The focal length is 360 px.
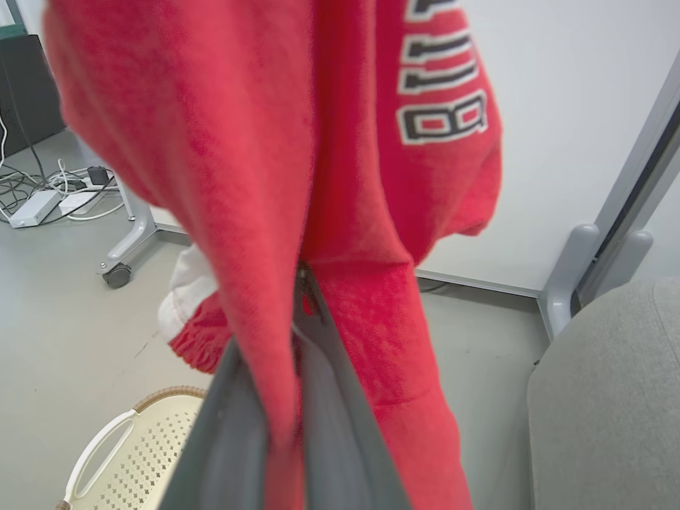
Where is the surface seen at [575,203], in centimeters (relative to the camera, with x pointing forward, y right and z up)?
(63.3, 38.6, 8.5)

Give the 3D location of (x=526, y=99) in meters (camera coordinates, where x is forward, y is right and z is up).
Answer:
(0.552, 0.273, 0.229)

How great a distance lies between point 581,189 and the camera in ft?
2.023

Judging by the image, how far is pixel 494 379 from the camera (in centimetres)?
68.5

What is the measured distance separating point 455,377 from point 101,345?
0.706m

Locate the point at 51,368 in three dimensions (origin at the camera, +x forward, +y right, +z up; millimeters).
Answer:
(618, -570, -227)

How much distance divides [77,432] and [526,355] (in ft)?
2.719

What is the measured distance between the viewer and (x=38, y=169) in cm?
130.5

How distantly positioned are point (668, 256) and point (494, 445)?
1.430ft

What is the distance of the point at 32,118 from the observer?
149.6 cm

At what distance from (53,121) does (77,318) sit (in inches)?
61.09

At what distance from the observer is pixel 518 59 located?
0.524m

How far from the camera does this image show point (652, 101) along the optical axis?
0.522 meters

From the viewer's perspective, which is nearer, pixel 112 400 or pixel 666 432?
pixel 666 432

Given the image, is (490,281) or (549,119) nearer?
(549,119)

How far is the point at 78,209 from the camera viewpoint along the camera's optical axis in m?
1.074

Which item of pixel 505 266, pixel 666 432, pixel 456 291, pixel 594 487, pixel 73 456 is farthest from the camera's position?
pixel 456 291

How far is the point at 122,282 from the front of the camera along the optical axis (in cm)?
80.7

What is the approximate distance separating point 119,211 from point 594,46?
1219mm

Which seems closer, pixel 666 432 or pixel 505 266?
pixel 666 432

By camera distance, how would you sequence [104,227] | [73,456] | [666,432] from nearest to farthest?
[666,432]
[73,456]
[104,227]

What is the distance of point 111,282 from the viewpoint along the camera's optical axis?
2.568ft

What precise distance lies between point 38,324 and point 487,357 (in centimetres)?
95.9
